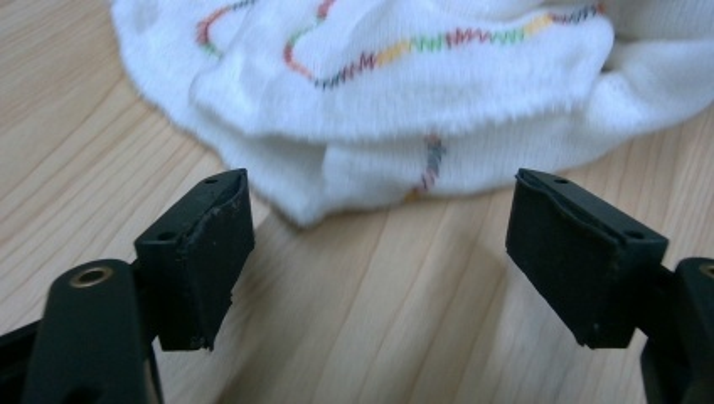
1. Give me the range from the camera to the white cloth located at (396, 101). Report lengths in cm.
9.5
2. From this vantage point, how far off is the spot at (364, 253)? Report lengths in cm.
10.4
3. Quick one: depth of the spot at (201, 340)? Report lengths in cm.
6.7
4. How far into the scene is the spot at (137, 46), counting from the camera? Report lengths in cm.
13.4
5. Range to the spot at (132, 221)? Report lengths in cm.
10.4
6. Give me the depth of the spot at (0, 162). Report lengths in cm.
10.9
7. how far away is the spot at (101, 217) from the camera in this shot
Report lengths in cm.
10.3
